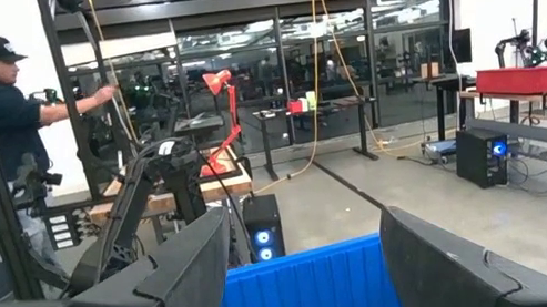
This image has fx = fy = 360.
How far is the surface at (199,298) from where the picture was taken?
The depth is 0.071 m.
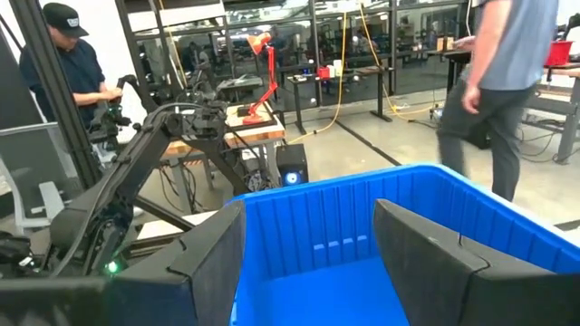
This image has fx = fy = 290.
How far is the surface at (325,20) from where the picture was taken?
The depth is 4.833 m.
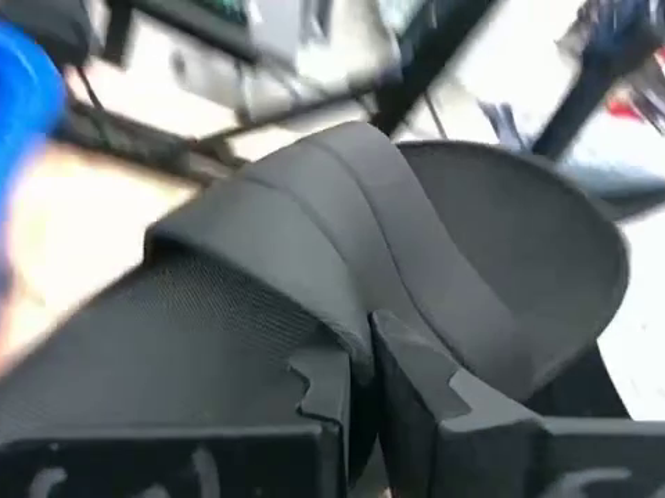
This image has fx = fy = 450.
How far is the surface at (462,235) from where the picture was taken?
The depth is 0.164 m.
